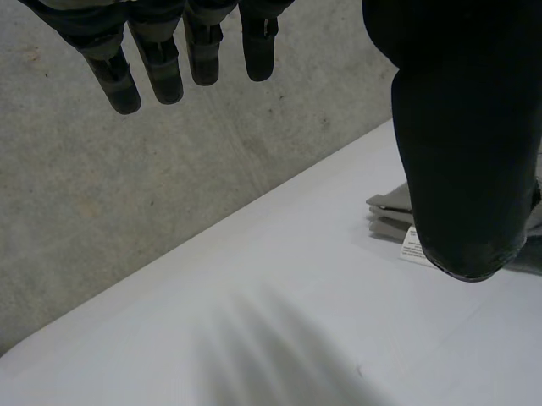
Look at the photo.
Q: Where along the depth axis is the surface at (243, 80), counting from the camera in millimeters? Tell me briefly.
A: 682 mm from the camera.
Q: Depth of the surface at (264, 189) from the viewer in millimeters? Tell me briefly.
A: That's 725 mm.
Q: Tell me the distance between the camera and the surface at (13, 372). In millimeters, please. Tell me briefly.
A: Around 471 mm.
